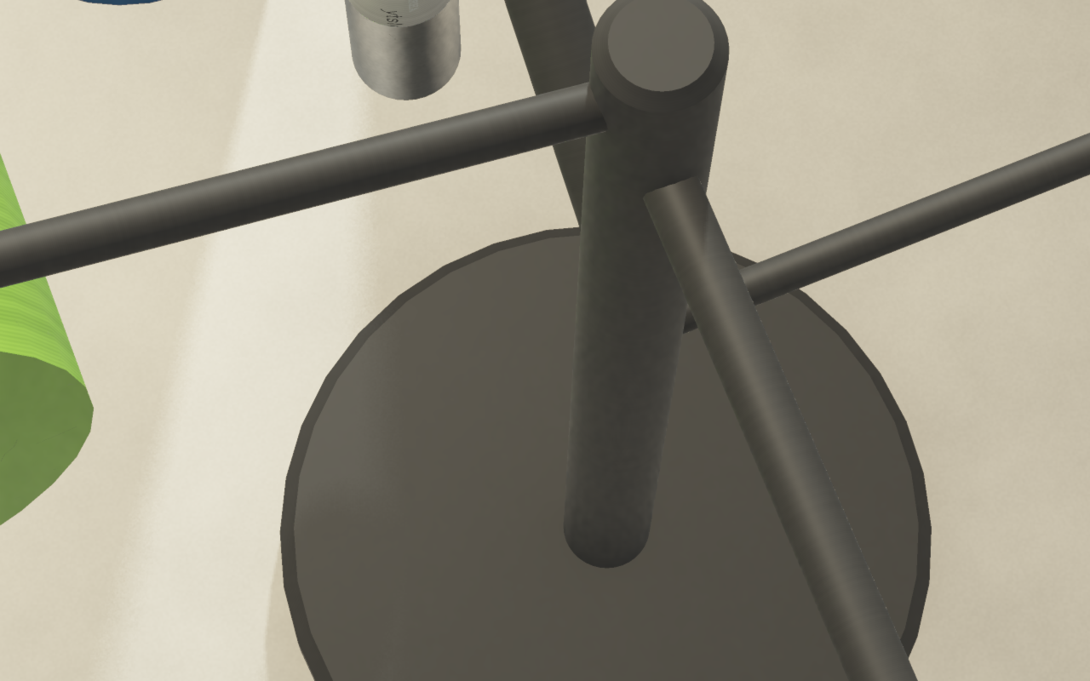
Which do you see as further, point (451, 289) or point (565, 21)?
point (451, 289)

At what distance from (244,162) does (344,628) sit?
10.8 centimetres

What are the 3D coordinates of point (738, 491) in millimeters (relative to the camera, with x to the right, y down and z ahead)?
(39, 30, 583)

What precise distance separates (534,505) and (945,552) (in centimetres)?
8.5

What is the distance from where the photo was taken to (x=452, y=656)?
572 millimetres

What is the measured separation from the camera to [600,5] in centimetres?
63.2

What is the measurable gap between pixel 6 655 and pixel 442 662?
0.291ft

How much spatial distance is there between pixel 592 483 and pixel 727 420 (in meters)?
0.070

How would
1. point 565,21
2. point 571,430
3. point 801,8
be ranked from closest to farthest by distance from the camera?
point 565,21, point 571,430, point 801,8

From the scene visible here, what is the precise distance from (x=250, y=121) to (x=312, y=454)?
0.265 feet

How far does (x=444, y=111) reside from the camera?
0.624m

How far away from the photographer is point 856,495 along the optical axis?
0.583 meters

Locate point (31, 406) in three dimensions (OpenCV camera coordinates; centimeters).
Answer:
(-7.1, 0.9, 40.3)

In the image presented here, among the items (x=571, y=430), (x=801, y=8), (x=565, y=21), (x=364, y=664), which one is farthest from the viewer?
(x=801, y=8)

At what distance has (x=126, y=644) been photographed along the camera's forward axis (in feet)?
1.925

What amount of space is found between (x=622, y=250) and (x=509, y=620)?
18.0 cm

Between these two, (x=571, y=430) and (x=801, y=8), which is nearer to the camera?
(x=571, y=430)

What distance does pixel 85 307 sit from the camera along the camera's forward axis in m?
0.609

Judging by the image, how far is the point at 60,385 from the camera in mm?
399

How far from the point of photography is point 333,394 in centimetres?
58.9

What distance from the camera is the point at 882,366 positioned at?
607 millimetres

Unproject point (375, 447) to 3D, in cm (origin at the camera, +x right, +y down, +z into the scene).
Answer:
(-3.4, 2.1, 58.6)

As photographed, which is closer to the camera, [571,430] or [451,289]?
[571,430]
